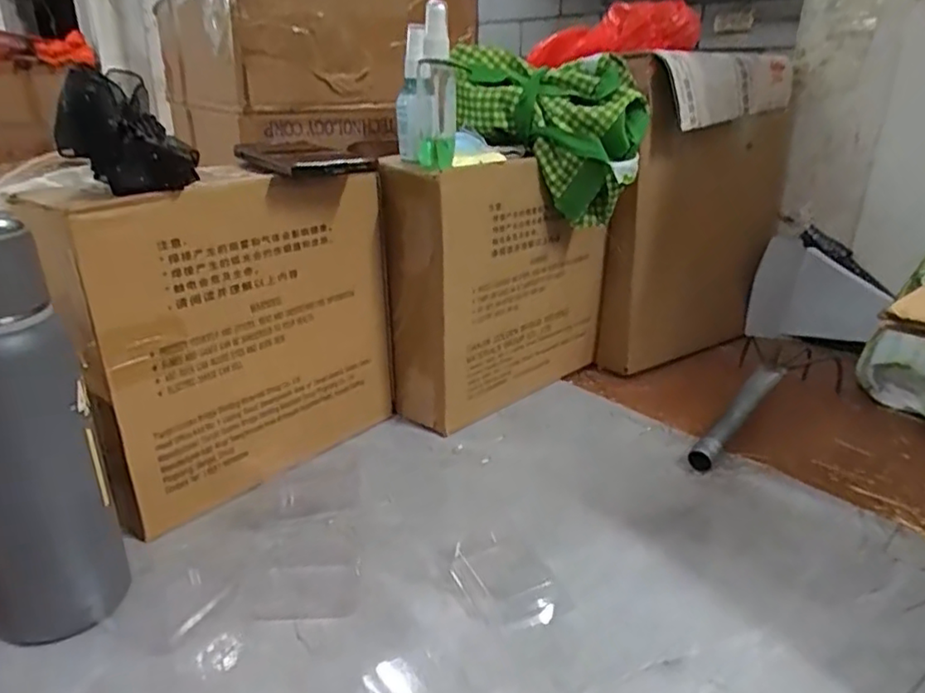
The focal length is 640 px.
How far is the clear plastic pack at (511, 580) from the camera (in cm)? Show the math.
Edge pixels: (452, 580), (557, 580)
True size ≈ 7.8 cm
Apparent size = 557 - 452 = 105 px
Depth = focal length · true size / apparent size = 640 · 7.8 / 105 = 47.5 cm
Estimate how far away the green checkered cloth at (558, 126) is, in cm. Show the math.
Edge pixels: (456, 123), (648, 123)
True size ≈ 20.2 cm
Apparent size = 648 - 456 = 192 px
Depth = focal length · true size / apparent size = 640 · 20.2 / 192 = 67.3 cm
